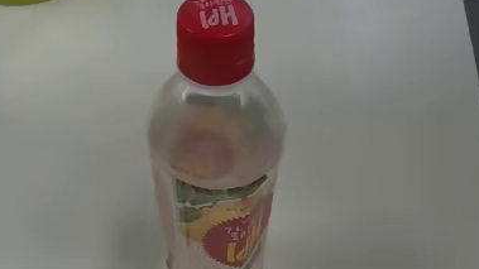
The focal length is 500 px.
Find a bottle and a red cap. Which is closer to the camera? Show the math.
Bottle: at (215, 143), depth ≈ 21.3 cm
Red cap: at (211, 38), depth ≈ 18.0 cm
Comparison: 18.0 < 21.3
Closer: red cap
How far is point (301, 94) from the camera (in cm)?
46.6
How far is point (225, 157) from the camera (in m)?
0.217
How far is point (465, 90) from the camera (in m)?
0.473
